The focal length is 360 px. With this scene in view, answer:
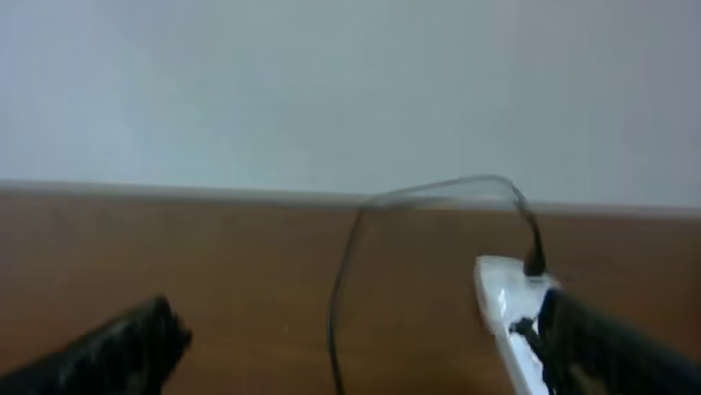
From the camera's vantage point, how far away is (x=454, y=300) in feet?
1.32

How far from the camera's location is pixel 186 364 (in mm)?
332

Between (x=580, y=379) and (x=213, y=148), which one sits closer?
(x=580, y=379)

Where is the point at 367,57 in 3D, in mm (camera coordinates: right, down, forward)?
(25, -209, 539)

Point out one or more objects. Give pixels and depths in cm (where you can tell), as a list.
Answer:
- cable [334, 299]
- socket [507, 320]: 32.7 cm

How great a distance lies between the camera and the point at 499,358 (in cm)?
33.0

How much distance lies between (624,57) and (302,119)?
18.91 inches

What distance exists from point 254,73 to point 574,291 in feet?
1.73

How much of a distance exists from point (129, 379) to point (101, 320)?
40.0cm

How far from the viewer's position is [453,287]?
16.70 inches

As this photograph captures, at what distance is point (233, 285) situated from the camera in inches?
17.32

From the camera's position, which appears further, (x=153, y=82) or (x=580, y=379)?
(x=153, y=82)

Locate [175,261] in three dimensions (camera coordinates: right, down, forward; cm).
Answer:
(-23.8, 8.7, 49.0)

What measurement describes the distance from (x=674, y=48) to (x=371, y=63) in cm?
42.4

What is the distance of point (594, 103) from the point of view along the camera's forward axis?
1.768 ft

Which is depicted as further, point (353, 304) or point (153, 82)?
point (153, 82)

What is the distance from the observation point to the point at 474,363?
32.7 centimetres

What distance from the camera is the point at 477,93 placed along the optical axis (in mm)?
548
